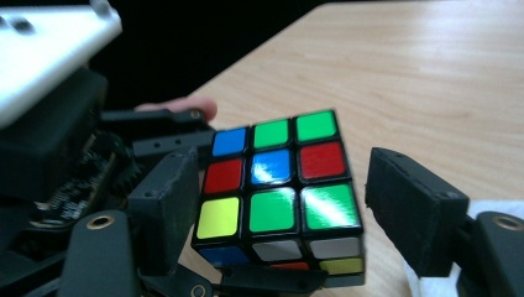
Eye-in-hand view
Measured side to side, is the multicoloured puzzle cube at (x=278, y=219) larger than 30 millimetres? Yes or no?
yes

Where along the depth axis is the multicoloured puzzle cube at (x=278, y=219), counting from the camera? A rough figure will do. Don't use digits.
seventy-four millimetres

